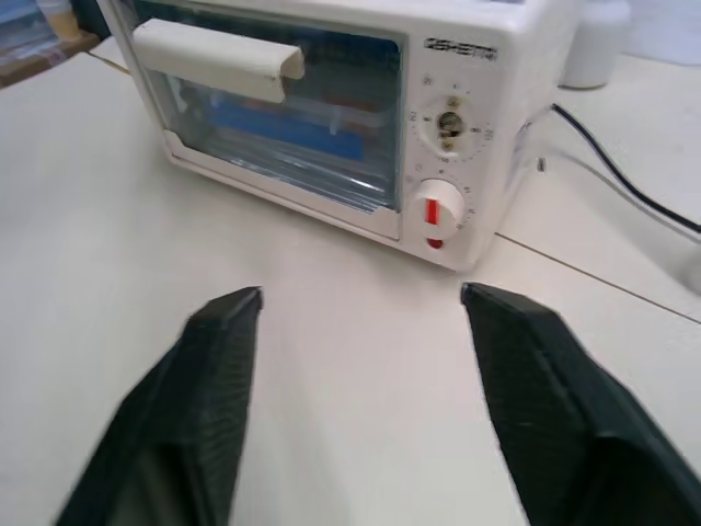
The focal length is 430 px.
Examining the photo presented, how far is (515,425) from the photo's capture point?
74 mm

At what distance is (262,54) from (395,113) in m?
0.085

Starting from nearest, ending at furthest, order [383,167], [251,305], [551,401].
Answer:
[551,401]
[251,305]
[383,167]

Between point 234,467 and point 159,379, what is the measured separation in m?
0.022

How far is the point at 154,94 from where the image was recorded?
36.8 cm

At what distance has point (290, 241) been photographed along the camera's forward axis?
0.373 m

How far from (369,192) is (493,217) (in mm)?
90

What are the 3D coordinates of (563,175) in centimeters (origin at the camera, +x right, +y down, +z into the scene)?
(19.6, -7.8, 38.4)

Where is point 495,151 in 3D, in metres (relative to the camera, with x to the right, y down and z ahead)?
(0.082, -0.060, 0.233)

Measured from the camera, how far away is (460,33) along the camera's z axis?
201mm

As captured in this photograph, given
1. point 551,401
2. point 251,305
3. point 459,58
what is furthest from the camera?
point 459,58

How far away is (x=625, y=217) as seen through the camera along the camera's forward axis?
0.345m

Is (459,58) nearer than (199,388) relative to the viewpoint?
No

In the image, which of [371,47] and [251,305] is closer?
[251,305]

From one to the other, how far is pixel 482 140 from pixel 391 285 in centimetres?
13.6

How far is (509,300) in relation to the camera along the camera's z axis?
0.274 ft

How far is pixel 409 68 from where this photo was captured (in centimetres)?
22.7

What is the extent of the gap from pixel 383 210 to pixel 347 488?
177 mm

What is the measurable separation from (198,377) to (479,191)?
0.221 metres

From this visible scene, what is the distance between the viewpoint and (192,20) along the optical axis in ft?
0.967

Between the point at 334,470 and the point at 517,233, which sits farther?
the point at 517,233

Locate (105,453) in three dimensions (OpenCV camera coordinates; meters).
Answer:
(-0.034, 0.027, 0.061)

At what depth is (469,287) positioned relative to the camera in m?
0.100
